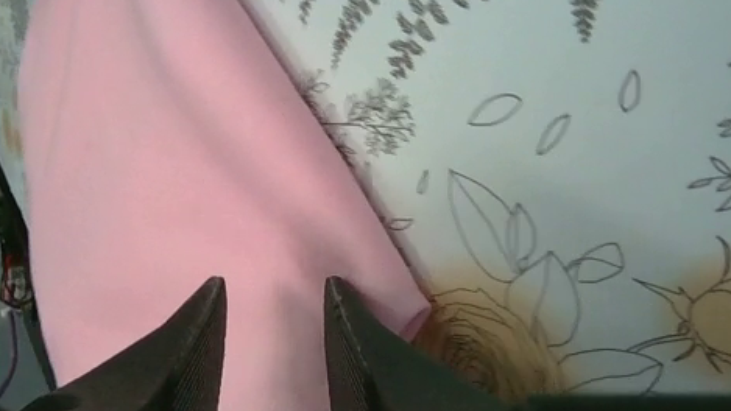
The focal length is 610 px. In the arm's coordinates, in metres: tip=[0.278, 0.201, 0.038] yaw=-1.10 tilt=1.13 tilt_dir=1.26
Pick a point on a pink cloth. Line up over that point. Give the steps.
Pink cloth: at (183, 165)
Going straight down, the gripper lands at: (351, 274)
Error right in the picture ≈ -0.069 m
Error up in the picture ≈ 0.023 m
Picture right, in the arm's axes = (cos(yaw), sin(yaw)) = (cos(-1.10), sin(-1.10)) = (0.454, -0.891)
Picture up, in the arm's axes = (-sin(yaw), cos(yaw)) = (0.891, 0.454)
Move = error right × picture right + error up × picture up = -0.069 × (0.454, -0.891) + 0.023 × (0.891, 0.454) = (-0.011, 0.072) m
Goal = tip + move = (0.278, 0.201) + (-0.011, 0.072) = (0.267, 0.273) m
Length of the move = √((-0.011)² + 0.072²) = 0.073 m
Already lined up (within 0.02 m)? 0.073 ≥ 0.02, so no
